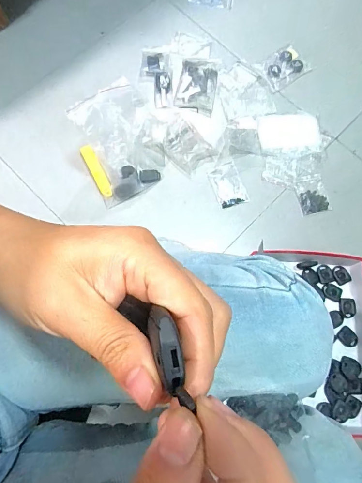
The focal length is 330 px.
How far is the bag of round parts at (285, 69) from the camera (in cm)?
82.2
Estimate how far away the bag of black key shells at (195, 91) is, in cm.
78.2
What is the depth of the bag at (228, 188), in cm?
72.6
